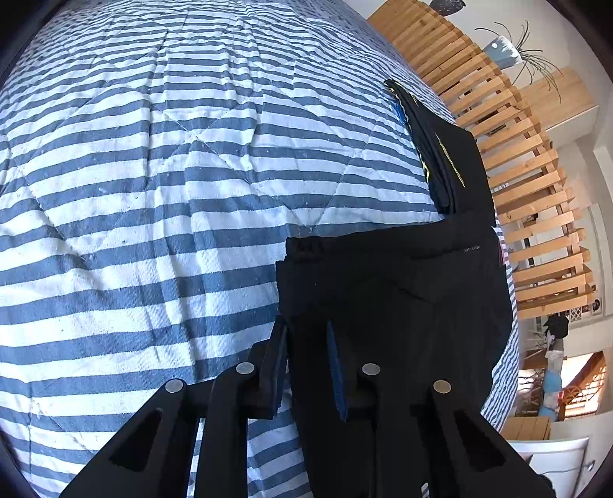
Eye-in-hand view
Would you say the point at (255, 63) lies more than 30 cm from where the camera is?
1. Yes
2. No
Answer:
2.
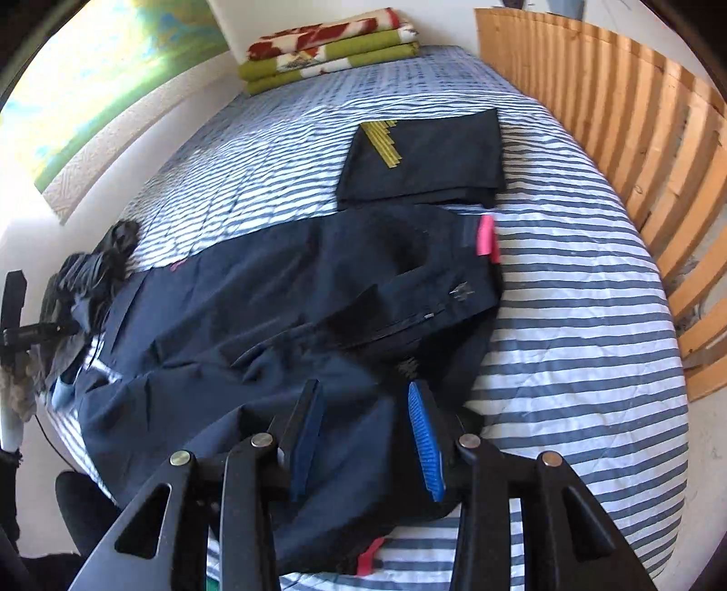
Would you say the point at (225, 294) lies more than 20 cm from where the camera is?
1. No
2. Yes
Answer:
2.
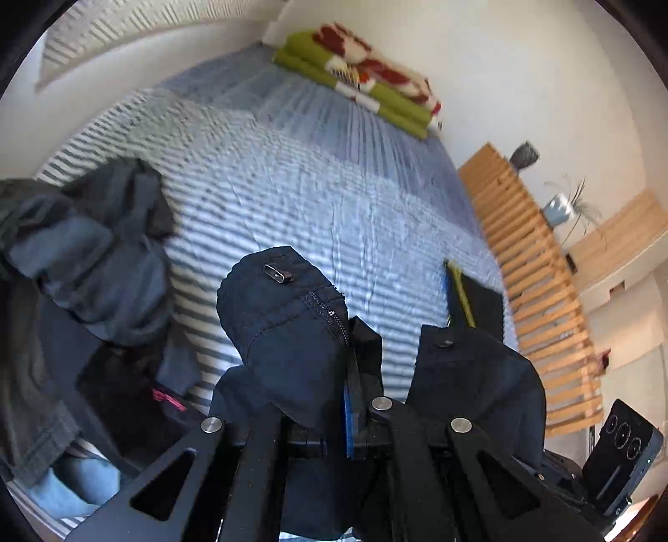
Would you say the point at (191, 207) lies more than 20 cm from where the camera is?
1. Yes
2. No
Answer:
1.
